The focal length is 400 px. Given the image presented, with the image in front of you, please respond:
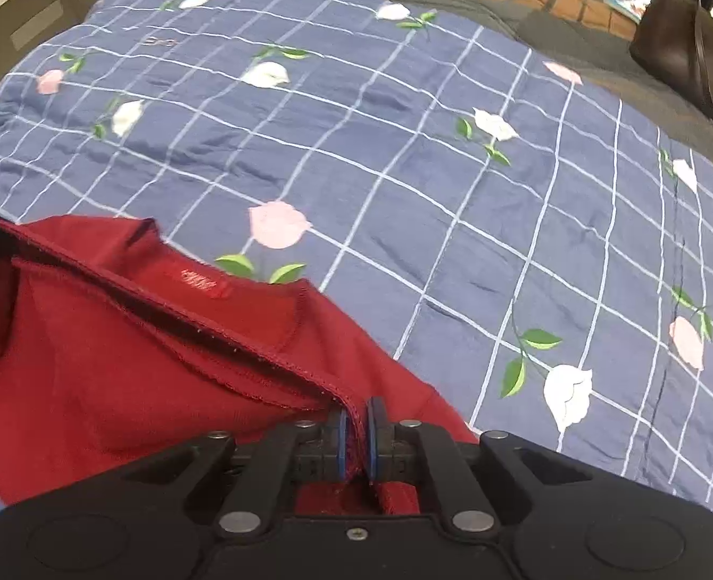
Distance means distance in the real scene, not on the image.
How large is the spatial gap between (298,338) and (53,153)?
0.402 m

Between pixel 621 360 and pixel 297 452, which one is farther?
pixel 621 360

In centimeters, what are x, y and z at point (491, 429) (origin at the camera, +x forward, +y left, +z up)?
(25.0, -9.3, -9.5)

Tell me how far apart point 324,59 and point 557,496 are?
45.0 centimetres

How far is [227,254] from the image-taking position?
30.0 centimetres

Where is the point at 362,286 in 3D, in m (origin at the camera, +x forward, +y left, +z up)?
(0.292, -0.004, 0.003)

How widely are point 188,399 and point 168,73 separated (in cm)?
41.0

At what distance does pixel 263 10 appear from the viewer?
436mm

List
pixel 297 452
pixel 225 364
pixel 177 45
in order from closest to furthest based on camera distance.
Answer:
pixel 297 452, pixel 225 364, pixel 177 45

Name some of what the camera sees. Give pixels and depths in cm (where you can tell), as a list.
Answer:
- brown leather bag [699,67]
- dark blanket [539,3]: 60.0 cm
- quilt [406,184]: 31.9 cm

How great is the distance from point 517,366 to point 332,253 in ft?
0.532

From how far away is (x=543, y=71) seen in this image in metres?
0.401

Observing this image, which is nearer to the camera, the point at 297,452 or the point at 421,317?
the point at 297,452

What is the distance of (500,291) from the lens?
0.288 metres

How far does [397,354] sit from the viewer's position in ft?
0.888

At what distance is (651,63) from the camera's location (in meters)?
0.505

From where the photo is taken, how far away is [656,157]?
1.180ft

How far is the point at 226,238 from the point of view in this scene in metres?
0.307
